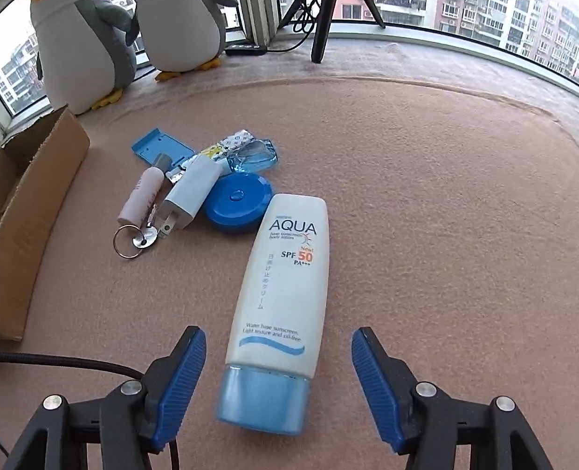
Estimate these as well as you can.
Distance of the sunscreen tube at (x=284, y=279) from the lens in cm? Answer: 14.2cm
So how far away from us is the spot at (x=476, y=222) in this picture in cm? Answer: 18.6cm
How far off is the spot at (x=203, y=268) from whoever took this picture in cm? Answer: 18.2cm
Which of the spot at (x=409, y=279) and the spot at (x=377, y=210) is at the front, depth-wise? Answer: the spot at (x=409, y=279)
